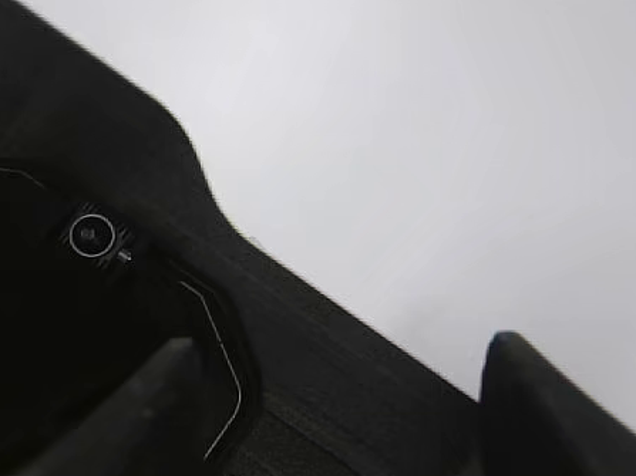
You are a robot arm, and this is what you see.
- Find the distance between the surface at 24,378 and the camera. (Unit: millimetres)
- 561 mm
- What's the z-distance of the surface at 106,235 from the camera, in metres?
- 0.81 m
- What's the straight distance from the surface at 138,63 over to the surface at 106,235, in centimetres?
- 56 cm
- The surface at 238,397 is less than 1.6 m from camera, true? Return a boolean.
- True
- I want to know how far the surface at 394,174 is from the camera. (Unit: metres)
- 0.28 m
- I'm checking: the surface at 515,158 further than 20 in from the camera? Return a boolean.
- False
